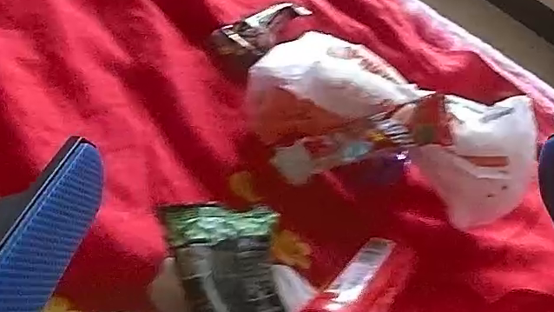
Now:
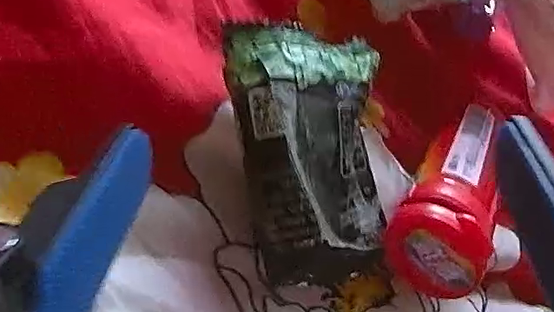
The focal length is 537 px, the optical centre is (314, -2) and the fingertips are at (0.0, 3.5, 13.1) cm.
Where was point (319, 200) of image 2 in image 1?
out of view
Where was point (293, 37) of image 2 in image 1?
[208, 212]
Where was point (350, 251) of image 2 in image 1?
out of view
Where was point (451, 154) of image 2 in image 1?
[340, 278]
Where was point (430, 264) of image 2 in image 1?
out of view
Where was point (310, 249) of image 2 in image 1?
out of view
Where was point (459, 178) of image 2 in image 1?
[339, 296]
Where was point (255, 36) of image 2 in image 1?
[182, 214]
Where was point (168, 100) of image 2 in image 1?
[131, 260]
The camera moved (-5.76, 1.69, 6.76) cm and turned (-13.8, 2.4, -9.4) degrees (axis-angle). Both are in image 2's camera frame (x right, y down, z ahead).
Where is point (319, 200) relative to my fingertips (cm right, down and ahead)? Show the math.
Same point in image 1: out of view, so can't triangulate
Estimated depth ≈ 13.2 cm
Right of the camera ≈ 0.1 cm
Down from the camera ≈ 5.2 cm
Offset = (right, down, depth) − fingertips = (0.1, 5.2, 13.2) − (0.0, 3.5, 13.1) = (0.1, 1.7, 0.1) cm
Between the fingers? maybe
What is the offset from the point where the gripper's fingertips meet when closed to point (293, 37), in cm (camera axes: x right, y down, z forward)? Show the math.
Same point in image 1: (208, 212)
Lens distortion: too large to triangulate
Estimated depth ≈ 15.3 cm
Right of the camera = (x − centre x) × depth ÷ focal length = (293 − 314) × 15.3 ÷ 537 = -0.6 cm
Down from the camera = (y − centre y) × depth ÷ focal length = (37 − (-2)) × 15.3 ÷ 537 = 1.1 cm
Offset = (right, down, depth) − fingertips = (-0.6, 1.1, 15.3) − (0.0, 3.5, 13.1) = (-0.6, -2.4, 2.2) cm
Between the fingers? no
